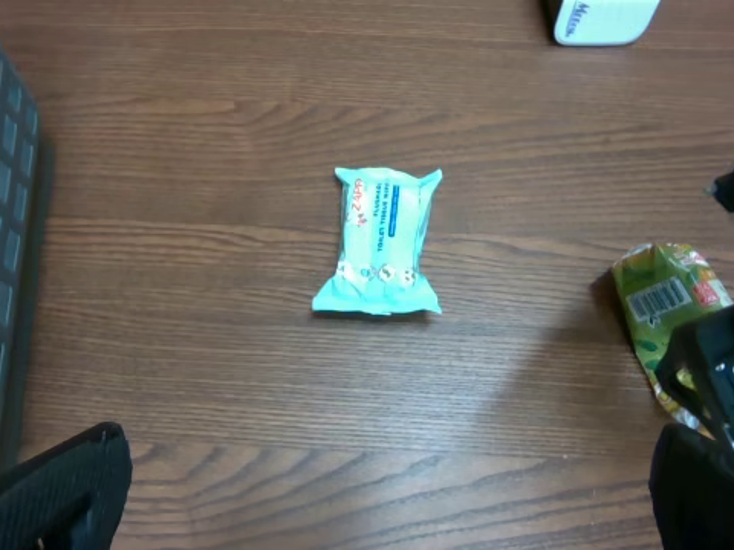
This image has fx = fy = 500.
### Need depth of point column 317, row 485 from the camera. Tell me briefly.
I'd estimate 31.3 cm.

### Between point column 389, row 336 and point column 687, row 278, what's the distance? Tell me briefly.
~19.8 cm

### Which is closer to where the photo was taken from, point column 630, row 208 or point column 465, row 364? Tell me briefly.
That would be point column 465, row 364.

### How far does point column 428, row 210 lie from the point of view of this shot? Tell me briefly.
Roughly 38.4 cm.

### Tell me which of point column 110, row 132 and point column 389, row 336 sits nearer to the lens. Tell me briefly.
The nearer one is point column 389, row 336.

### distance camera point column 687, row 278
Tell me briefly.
Around 30.9 cm.

